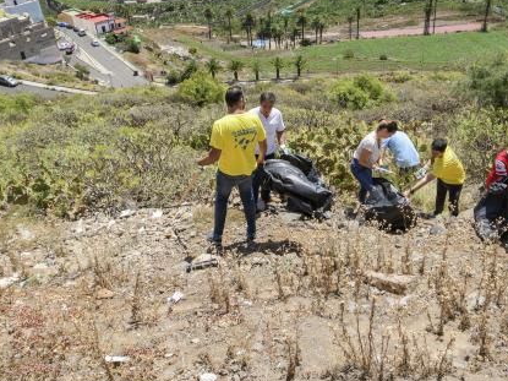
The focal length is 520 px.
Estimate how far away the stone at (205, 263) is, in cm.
514.5
